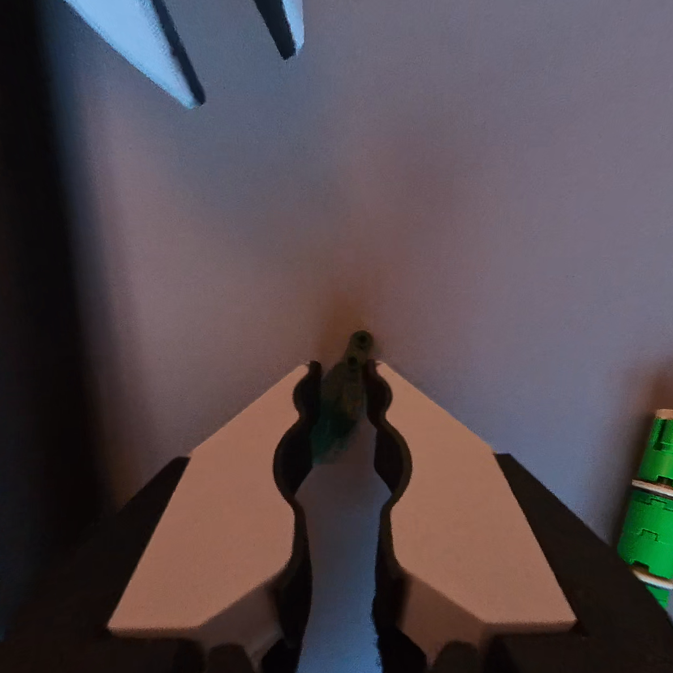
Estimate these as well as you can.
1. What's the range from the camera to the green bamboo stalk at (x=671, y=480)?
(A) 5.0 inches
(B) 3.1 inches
(A) 5.0 inches
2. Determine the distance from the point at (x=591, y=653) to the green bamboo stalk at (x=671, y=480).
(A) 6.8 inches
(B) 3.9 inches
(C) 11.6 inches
(B) 3.9 inches
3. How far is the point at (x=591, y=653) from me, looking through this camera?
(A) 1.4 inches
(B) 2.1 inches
(B) 2.1 inches
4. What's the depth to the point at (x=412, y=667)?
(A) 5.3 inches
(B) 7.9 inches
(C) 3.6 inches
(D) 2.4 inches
(A) 5.3 inches
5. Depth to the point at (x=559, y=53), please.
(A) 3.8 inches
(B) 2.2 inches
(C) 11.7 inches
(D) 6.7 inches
(D) 6.7 inches
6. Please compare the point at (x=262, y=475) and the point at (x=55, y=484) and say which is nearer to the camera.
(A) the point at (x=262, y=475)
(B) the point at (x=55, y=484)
(A) the point at (x=262, y=475)
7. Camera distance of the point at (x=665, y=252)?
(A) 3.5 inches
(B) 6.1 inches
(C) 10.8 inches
(B) 6.1 inches
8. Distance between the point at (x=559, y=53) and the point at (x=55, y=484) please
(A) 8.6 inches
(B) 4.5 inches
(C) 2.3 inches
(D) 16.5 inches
(A) 8.6 inches
